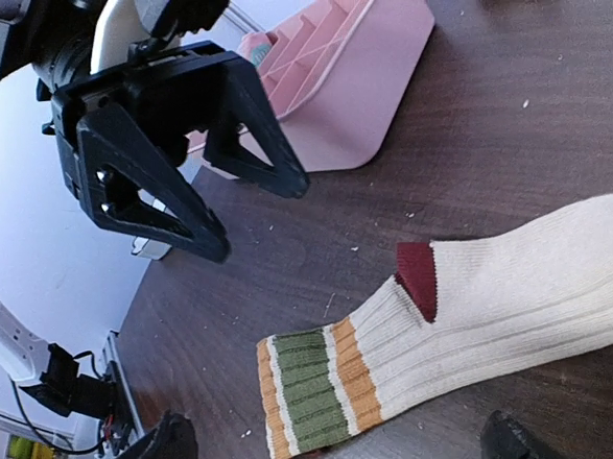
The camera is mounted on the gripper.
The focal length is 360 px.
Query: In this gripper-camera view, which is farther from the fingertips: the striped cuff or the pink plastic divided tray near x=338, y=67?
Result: The pink plastic divided tray
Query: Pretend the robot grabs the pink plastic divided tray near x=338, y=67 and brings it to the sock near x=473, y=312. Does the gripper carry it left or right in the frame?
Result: Right
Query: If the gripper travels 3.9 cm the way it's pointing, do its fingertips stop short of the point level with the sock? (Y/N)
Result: Y
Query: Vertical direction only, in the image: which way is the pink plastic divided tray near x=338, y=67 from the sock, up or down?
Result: Up
